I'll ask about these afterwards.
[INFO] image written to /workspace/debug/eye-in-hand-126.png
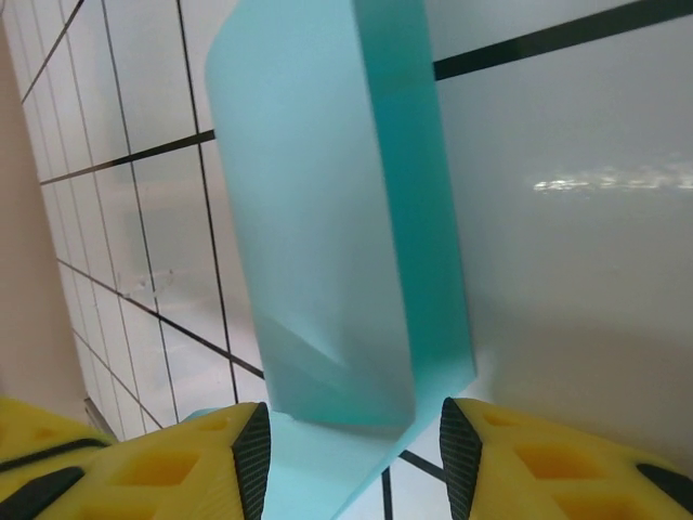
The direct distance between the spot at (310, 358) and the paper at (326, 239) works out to 4.3cm.
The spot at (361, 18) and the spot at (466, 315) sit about 7.1cm from each other.
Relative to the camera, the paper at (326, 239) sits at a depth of 12.0cm.
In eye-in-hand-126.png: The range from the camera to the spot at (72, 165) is 38.5cm.
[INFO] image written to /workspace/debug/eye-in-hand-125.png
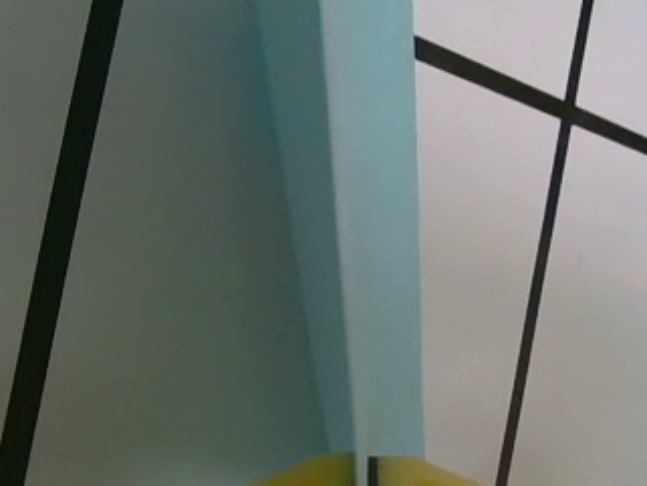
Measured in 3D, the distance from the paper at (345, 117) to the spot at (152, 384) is 5.0cm.
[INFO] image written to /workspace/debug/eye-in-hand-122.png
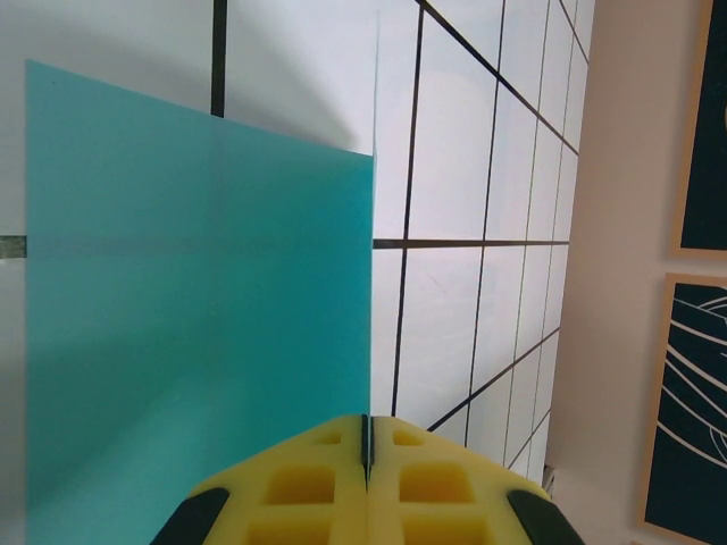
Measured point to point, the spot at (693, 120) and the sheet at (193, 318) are 58.9cm apart.
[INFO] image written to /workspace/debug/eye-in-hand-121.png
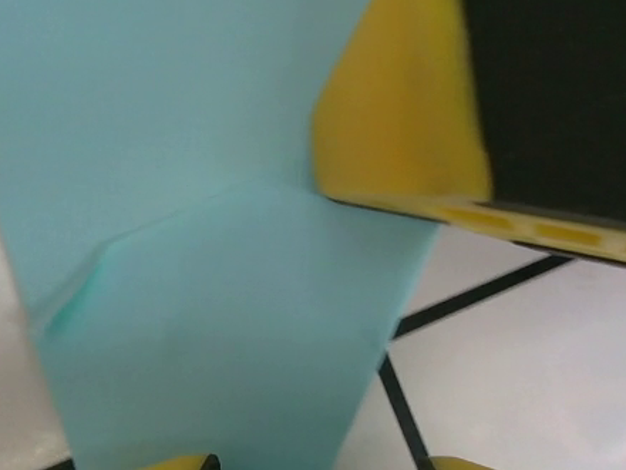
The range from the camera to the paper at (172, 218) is 11.7cm.
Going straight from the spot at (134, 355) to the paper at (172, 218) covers 2.9cm.
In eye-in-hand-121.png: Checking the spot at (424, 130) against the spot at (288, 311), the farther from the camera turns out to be the spot at (288, 311).
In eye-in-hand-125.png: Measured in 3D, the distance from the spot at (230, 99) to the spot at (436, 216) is 4.7cm.
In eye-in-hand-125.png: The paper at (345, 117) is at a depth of 12.6cm.
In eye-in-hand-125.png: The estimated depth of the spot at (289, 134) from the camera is 12.1cm.
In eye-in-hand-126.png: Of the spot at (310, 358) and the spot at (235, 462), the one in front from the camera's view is the spot at (235, 462).
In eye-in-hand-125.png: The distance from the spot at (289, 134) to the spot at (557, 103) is 6.8cm.
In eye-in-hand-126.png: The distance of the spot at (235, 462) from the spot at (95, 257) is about 37.8cm.
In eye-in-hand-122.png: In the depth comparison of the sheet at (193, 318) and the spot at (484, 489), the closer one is the spot at (484, 489).
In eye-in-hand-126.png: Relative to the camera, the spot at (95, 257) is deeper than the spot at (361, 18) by 29.1cm.
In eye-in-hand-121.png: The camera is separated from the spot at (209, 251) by 11.8cm.
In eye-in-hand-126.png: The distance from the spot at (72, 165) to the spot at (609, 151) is 43.6cm.
